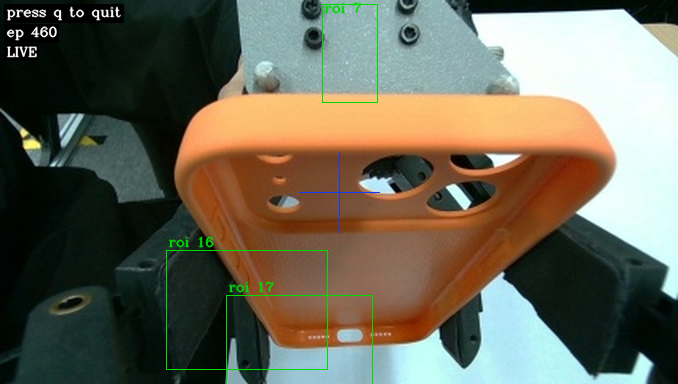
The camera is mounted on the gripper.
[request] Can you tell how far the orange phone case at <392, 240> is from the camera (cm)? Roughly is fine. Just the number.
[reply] 8
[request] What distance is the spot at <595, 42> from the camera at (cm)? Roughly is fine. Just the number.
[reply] 45
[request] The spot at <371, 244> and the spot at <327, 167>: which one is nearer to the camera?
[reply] spot at <327, 167>
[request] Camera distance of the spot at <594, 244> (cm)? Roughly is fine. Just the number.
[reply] 7
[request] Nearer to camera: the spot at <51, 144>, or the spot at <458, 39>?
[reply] spot at <458, 39>
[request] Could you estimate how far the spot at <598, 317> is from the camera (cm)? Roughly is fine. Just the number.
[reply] 7
